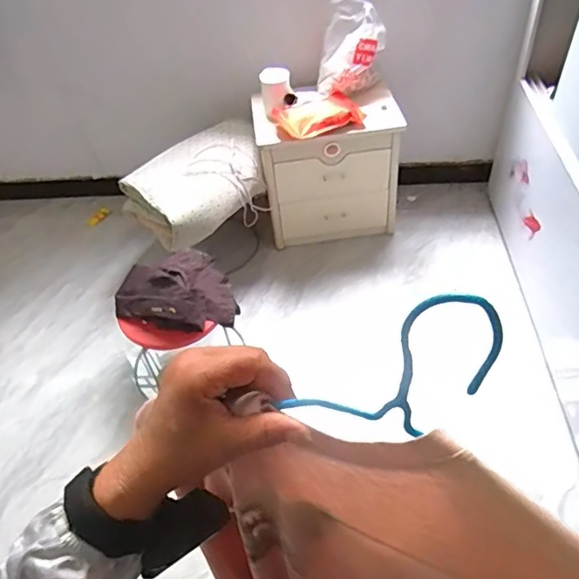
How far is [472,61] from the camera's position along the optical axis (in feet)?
5.867

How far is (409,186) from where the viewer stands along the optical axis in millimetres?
1984

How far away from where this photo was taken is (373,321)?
180.9 centimetres

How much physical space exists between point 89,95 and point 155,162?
0.657 m

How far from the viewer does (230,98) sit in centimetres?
218.4

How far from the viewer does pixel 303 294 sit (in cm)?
186.2

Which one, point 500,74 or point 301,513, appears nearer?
point 301,513

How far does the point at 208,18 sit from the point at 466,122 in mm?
964

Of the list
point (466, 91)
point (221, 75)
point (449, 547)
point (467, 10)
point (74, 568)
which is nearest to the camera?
point (74, 568)

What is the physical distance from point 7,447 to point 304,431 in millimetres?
1569

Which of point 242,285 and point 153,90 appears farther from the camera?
point 153,90

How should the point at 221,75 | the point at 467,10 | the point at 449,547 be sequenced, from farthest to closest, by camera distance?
1. the point at 221,75
2. the point at 467,10
3. the point at 449,547

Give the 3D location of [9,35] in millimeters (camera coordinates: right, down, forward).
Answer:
(-963, -873, 1856)

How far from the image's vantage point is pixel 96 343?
5.904ft

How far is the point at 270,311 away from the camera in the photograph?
6.043 feet

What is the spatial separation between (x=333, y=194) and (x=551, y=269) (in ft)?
2.300

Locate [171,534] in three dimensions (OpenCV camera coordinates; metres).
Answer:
(-0.081, 0.167, 0.369)

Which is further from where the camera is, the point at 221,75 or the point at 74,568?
the point at 221,75

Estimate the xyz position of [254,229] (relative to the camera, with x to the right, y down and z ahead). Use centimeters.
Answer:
(-12.8, -21.6, 195.5)

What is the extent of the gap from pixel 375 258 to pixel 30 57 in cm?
143.3

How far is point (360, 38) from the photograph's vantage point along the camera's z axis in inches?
60.63

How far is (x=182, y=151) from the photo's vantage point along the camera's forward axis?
1.763 m

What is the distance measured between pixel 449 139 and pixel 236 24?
85.9 centimetres
